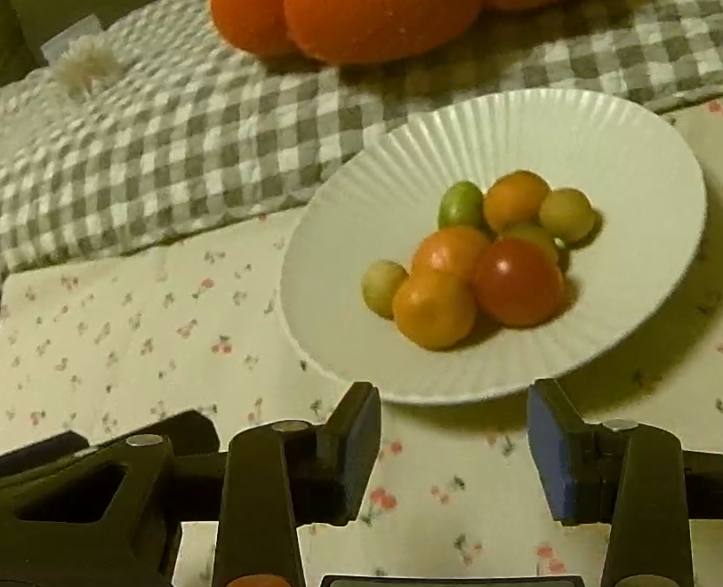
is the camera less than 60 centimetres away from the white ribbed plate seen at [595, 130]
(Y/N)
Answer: Y
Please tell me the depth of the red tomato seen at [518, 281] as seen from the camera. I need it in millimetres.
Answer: 274 millimetres
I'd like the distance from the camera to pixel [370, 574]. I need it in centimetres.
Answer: 25.1 centimetres
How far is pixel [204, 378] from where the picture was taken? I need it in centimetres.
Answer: 37.2 centimetres
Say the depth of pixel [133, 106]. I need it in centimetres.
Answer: 53.4 centimetres
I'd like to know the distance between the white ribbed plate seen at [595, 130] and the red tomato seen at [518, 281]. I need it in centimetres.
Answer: 11.6 centimetres
